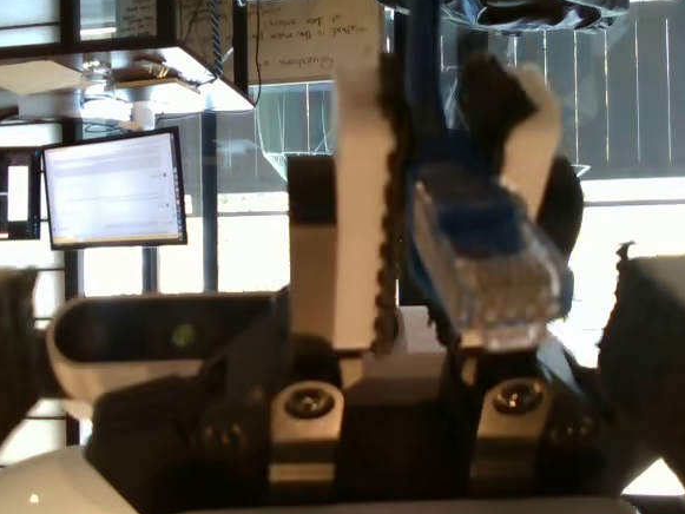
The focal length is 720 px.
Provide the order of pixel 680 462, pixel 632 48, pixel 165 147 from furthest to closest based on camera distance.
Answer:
1. pixel 632 48
2. pixel 165 147
3. pixel 680 462

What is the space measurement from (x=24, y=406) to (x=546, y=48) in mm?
2736

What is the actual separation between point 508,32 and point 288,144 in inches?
37.50

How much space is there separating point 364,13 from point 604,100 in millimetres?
949

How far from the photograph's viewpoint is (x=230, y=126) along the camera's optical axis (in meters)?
2.59

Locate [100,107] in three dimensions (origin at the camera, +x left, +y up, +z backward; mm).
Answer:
(663, 409, -1980)

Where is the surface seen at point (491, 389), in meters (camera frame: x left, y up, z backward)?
(-0.024, -0.021, -0.114)

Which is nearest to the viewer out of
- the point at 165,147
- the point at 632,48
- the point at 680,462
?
the point at 680,462

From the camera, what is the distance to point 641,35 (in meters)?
2.56

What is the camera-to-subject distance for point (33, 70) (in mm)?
1698

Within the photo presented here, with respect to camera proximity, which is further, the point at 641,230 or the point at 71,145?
the point at 641,230

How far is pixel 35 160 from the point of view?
2.12 m

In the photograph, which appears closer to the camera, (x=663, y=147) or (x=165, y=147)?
(x=165, y=147)

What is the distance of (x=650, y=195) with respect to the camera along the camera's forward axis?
8.514ft

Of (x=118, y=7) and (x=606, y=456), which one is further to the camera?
(x=118, y=7)

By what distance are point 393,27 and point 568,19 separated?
57.3cm

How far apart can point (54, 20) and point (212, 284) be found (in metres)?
1.02

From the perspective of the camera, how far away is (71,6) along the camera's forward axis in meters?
2.37

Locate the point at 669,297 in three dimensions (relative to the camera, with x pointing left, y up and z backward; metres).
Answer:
(-0.054, -0.007, -0.121)

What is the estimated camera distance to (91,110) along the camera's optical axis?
201.0 centimetres

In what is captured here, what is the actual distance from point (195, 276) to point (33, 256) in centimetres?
54.6

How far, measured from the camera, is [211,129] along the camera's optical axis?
2581 millimetres

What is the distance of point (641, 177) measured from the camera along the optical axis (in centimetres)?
259.5
